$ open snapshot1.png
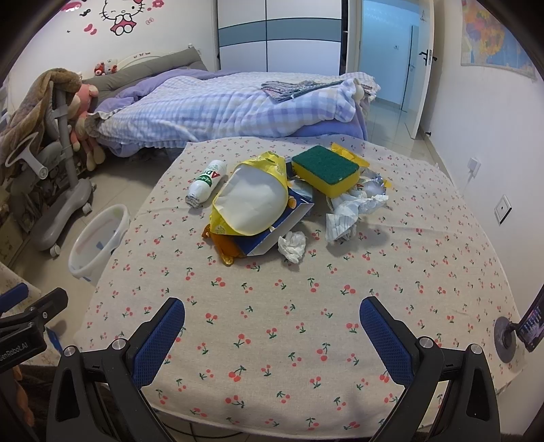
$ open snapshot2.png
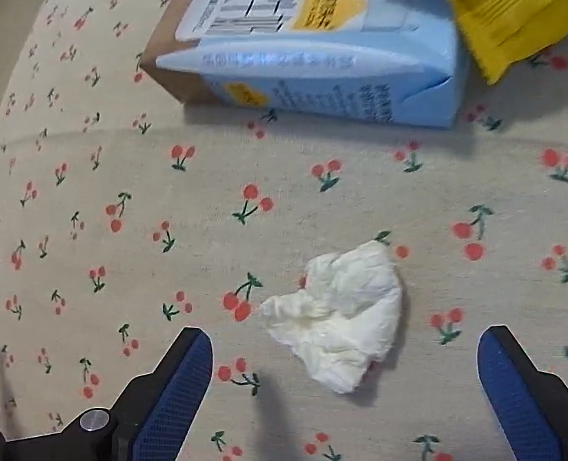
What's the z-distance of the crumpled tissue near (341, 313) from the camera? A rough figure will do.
Approximately 129 millimeters.
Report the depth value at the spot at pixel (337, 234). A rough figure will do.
Approximately 150 millimeters.
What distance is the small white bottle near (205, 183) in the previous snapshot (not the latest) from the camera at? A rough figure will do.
Approximately 327 millimeters.
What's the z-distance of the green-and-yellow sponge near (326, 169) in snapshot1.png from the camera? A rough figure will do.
Approximately 265 millimeters.
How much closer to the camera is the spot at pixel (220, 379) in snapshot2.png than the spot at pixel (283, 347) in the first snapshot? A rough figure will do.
34 millimeters.
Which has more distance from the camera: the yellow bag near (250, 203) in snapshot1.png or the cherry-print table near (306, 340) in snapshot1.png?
The yellow bag.
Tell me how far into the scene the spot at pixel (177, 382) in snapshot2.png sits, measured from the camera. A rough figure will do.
Approximately 96 millimeters.
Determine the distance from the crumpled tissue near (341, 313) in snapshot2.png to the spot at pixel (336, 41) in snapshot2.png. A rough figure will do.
Approximately 86 millimeters.
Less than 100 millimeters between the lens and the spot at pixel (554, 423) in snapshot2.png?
Yes.
